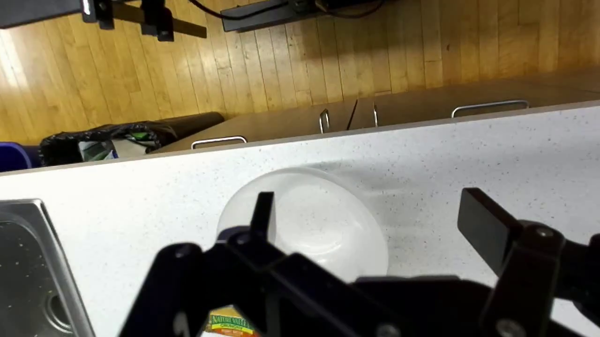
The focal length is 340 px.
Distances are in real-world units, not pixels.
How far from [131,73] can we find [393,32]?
1.09m

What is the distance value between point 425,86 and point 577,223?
918 mm

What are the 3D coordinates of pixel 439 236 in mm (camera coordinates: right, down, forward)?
(179, 89, 451)

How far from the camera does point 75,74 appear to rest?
151.9 cm

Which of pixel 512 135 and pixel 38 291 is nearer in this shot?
pixel 512 135

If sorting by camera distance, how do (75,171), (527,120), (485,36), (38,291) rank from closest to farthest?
(527,120) → (75,171) → (38,291) → (485,36)

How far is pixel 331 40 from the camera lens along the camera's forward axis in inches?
50.28

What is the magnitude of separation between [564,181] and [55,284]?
76.4 centimetres

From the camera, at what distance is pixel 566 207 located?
1.364ft

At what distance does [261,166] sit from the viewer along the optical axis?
0.47 m

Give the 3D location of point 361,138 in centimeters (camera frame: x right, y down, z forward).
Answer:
(7.5, -3.9, 44.0)

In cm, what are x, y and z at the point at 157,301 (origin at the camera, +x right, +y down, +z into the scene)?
(-3.7, 3.4, 8.8)

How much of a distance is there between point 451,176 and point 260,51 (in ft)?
3.55

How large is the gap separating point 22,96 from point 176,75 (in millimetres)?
791

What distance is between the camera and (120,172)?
0.51m

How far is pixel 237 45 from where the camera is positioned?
53.28 inches

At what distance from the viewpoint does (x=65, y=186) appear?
53.3cm

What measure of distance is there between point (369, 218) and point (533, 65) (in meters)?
1.08

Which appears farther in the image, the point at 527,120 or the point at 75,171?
the point at 75,171

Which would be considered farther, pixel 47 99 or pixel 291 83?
pixel 47 99

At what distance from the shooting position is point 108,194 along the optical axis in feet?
1.71

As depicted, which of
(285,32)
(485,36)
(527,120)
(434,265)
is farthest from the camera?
(285,32)

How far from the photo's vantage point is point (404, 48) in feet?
4.05
